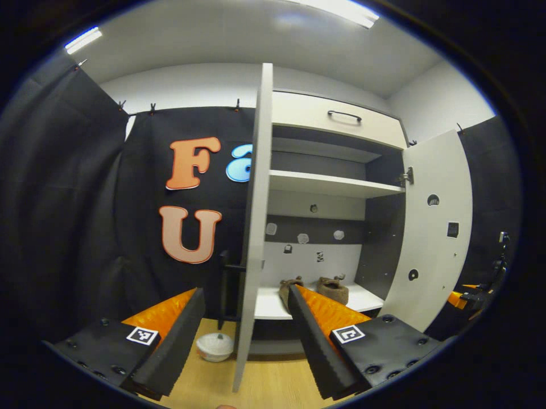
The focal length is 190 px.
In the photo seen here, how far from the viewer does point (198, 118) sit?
1.011 meters

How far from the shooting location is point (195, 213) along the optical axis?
0.888 meters

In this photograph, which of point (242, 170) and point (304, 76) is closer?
point (242, 170)

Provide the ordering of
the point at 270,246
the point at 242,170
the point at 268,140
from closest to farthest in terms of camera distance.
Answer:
1. the point at 268,140
2. the point at 270,246
3. the point at 242,170

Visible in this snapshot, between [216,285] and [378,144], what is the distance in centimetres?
106.4

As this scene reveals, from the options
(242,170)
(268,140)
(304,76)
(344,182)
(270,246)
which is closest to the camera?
(268,140)

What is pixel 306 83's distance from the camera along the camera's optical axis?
1.257 m

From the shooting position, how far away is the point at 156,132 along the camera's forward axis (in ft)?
3.063

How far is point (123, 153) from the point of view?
2.715 ft

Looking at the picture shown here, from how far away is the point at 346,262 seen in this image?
31.45 inches

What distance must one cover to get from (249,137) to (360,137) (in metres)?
0.691

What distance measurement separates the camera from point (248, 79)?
45.52 inches

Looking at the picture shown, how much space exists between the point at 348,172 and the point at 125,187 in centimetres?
123.1

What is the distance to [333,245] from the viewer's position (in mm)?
801

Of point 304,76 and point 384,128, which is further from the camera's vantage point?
point 304,76

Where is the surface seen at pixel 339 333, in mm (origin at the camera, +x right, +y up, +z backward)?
(39, -74, -67)

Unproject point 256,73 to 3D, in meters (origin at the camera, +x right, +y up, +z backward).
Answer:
(-0.077, 1.277, -1.179)

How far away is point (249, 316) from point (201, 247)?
2.473 feet

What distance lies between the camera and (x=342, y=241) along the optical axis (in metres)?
0.807

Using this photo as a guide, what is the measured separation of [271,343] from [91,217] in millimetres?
1072

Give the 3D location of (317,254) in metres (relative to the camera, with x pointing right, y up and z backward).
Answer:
(0.210, -0.254, -0.790)

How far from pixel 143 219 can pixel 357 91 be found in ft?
7.359

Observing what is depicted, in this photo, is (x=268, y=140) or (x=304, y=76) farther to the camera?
(x=304, y=76)
